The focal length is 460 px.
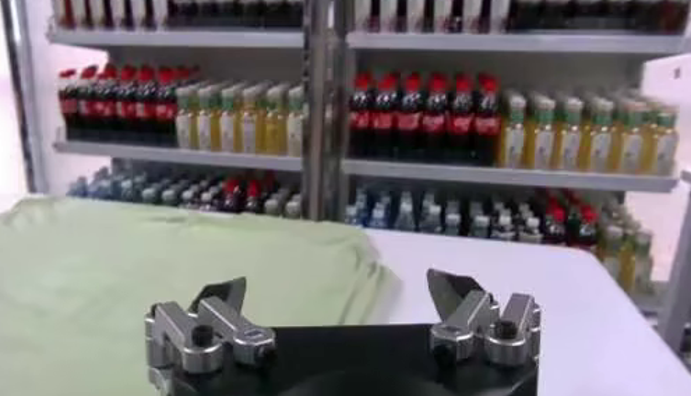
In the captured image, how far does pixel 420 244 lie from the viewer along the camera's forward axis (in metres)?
0.620

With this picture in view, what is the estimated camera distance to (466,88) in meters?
1.280

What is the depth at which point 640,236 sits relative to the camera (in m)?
1.231

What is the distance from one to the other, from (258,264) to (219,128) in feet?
3.224

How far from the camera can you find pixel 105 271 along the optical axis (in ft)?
1.718

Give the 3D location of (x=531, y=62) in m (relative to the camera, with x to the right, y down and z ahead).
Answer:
(0.585, -0.430, 1.471)

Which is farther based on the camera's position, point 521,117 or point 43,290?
point 521,117

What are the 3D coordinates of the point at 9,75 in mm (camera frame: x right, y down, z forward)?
(-1716, -621, 2259)

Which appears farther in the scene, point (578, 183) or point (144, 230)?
point (578, 183)

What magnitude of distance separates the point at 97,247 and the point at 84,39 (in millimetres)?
1095

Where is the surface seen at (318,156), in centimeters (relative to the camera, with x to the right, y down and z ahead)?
(-7.6, -11.6, 130.4)

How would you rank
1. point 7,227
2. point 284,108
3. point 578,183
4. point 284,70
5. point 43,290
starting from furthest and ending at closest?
1. point 284,70
2. point 284,108
3. point 578,183
4. point 7,227
5. point 43,290

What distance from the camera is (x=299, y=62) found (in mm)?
1601

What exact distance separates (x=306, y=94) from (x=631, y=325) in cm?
98.1

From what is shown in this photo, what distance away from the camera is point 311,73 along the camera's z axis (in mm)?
1224

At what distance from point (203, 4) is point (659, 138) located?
1.305 metres

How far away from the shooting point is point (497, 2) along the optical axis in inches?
47.33

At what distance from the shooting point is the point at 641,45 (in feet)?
3.701

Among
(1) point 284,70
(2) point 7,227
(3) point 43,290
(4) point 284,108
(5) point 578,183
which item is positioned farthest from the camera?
(1) point 284,70

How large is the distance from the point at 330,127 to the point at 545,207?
676mm

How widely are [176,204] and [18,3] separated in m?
1.225

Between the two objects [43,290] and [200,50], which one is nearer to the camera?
[43,290]

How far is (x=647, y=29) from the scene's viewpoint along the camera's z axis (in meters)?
1.169
